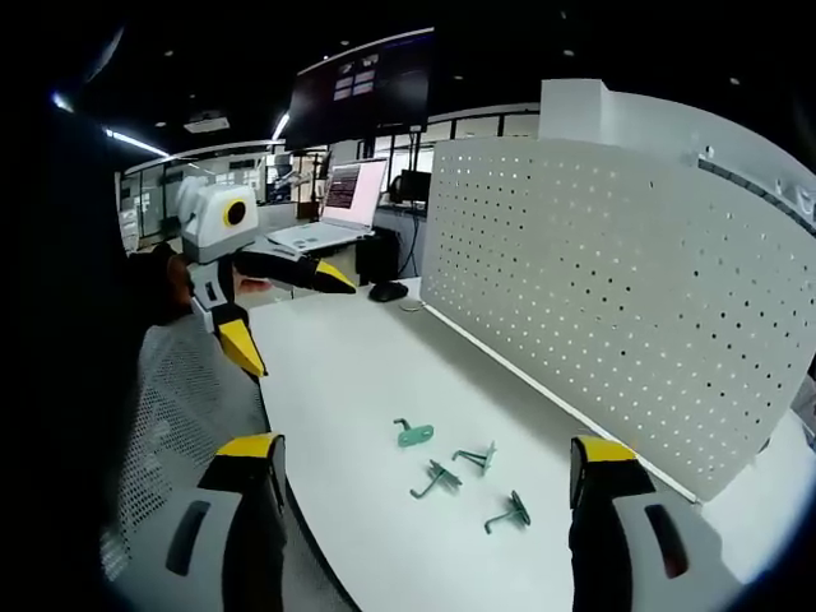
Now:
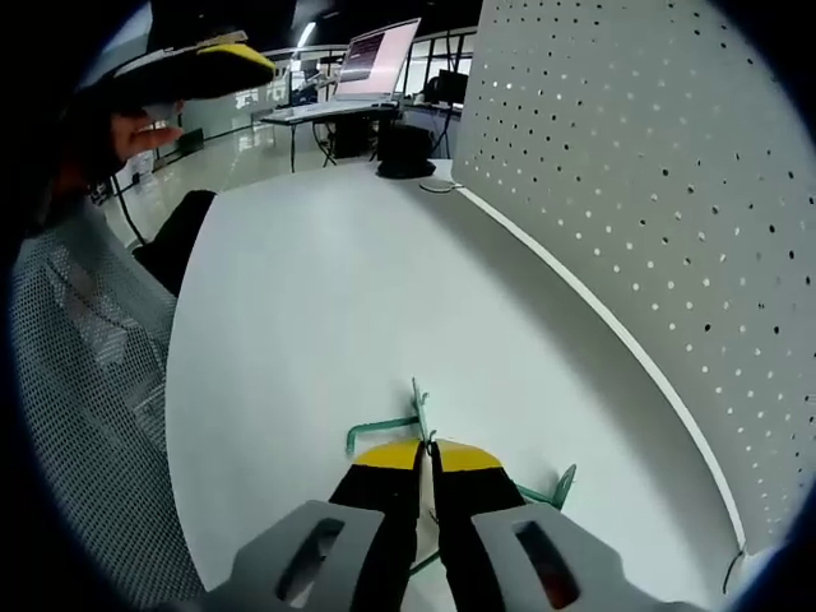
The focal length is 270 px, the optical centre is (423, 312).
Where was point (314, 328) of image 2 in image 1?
[360, 401]
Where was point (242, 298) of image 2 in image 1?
[311, 388]
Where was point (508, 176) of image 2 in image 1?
[456, 299]
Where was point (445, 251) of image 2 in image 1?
[422, 355]
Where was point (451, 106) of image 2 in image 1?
[414, 204]
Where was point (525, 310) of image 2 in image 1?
[470, 381]
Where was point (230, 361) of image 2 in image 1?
[316, 420]
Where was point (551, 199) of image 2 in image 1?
[482, 313]
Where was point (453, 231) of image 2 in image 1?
[425, 341]
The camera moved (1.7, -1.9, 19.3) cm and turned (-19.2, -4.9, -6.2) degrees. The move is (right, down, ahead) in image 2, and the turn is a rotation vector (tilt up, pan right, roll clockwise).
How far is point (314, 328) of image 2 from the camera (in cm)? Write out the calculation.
In image 1: (360, 401)
Lens distortion: small
Without the rotation = (360, 401) rotated by (19.2, 4.9, 6.2) degrees = (383, 301)
Parallax in x = 383 − 314 = 69 px
Pixels from centre = 383 − 423 = -40 px
Depth = (focal length × move right − pixels from centre × move ahead) / parallax = (270 × 1.7 − (-40) × 19.3) / 69 = (459 − (-772)) / 69 = 1231 / 69 = 17.8 cm
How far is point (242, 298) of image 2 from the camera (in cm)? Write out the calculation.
In image 1: (311, 388)
Lens distortion: too large to triangulate
Estimated depth ≈ 18.9 cm
